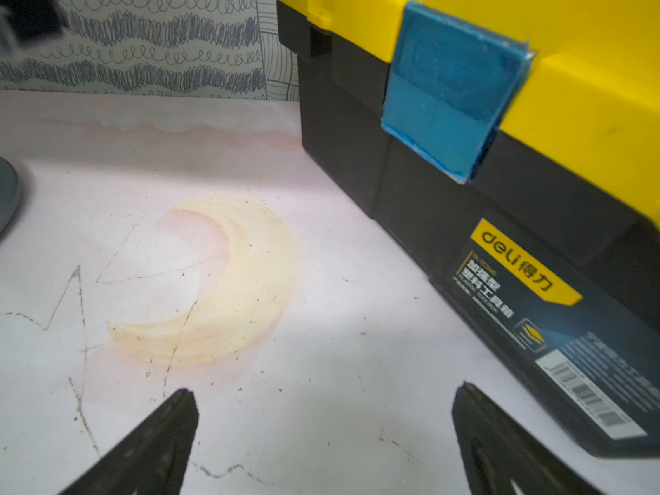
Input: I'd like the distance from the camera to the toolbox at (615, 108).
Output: 0.089m, roughly.
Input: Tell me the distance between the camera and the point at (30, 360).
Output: The depth is 0.171m.
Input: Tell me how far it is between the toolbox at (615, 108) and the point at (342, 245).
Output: 0.175m or so.
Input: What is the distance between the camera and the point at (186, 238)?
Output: It's roughly 0.235m from the lens.
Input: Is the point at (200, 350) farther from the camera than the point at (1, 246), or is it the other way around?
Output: The point at (1, 246), I'd say.
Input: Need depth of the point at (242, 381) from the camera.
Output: 0.173m from the camera.
